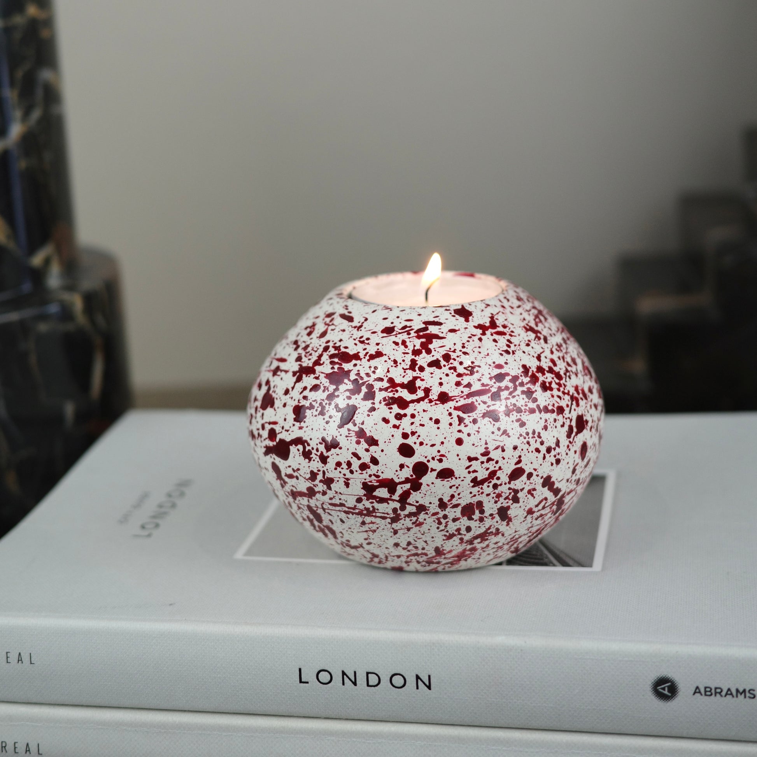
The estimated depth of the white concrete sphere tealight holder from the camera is 328mm.
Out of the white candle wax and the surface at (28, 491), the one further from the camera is the surface at (28, 491).
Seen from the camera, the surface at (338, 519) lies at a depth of 341mm.
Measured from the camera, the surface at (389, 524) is 337mm away.
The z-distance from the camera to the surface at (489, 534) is 340mm.
